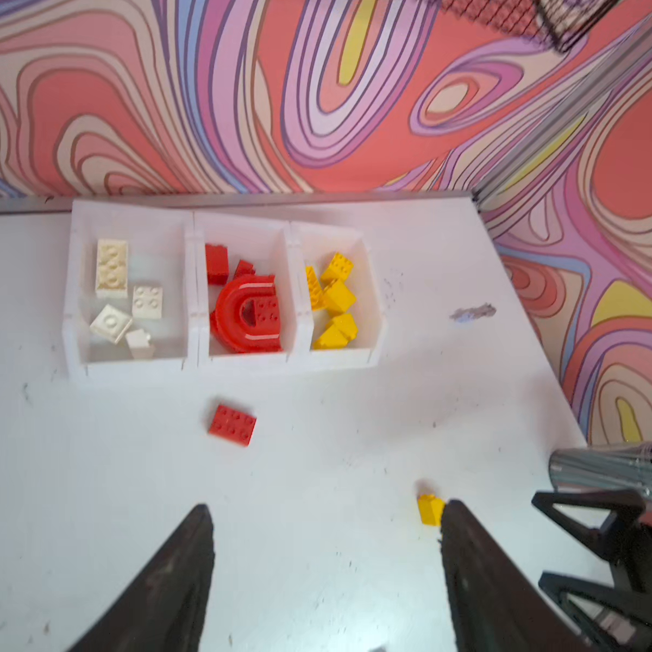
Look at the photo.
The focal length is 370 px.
(1) You're trying to reach the larger cream plastic brick @ <111, 250>. Move left or right? Answer in JSON.
Solution: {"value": "left"}
(2) Compute the distance along the gripper's forward axis from the finger tips to the larger cream plastic brick @ <111, 250>. (in cm) Answer in JSON.
Solution: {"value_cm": 36.6}
